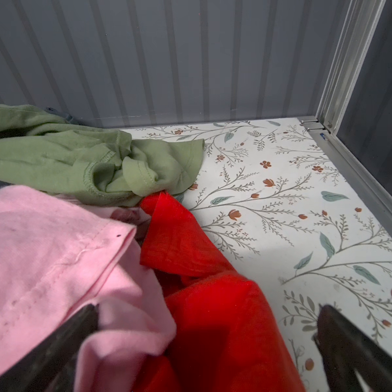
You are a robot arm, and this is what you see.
Operator: Fingertips: closer than 10 cm to the olive green garment at pixel (42, 159)? (yes/no)
Robot: no
